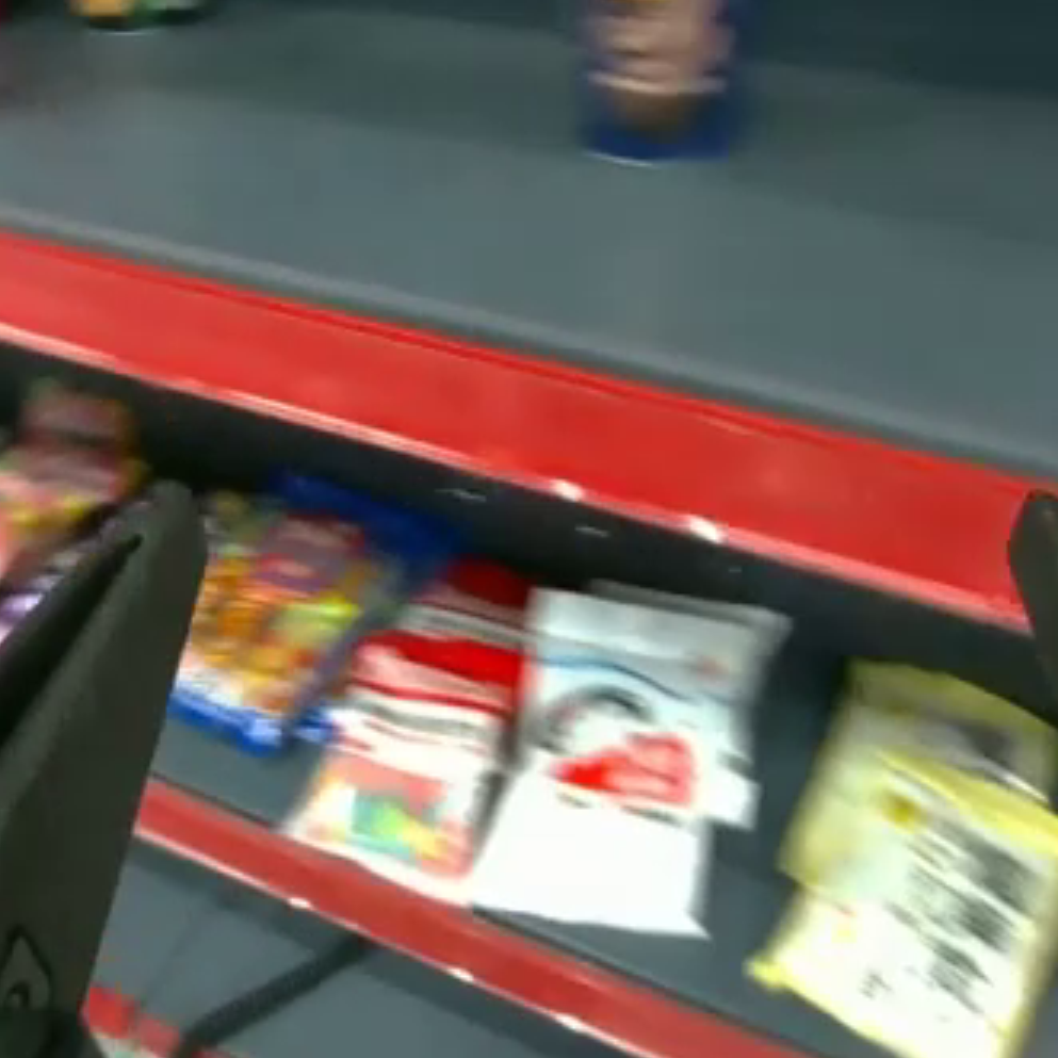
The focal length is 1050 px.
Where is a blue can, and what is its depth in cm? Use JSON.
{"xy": [660, 68], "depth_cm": 40.1}
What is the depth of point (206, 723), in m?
0.722
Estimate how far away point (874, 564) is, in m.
0.303
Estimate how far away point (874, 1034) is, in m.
0.575
